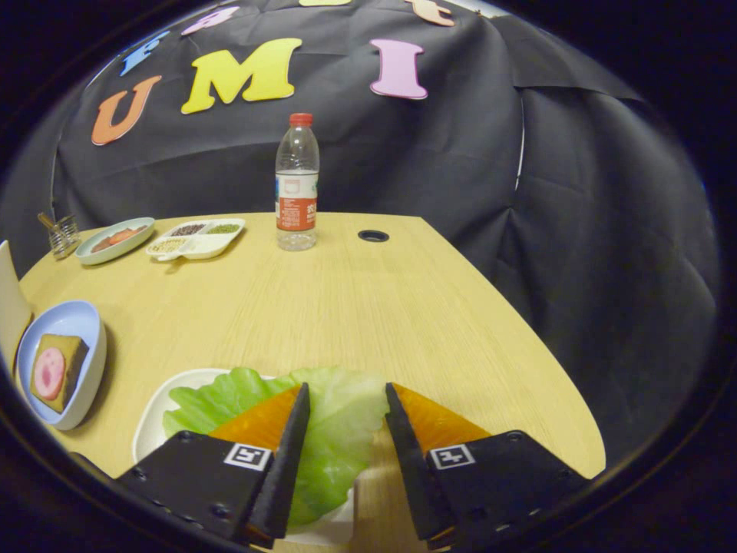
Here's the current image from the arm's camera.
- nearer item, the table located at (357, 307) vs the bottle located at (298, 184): The table
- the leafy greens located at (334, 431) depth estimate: 115 mm
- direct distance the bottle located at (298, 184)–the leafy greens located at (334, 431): 328 mm
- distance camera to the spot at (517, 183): 634 mm
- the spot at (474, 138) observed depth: 580 mm
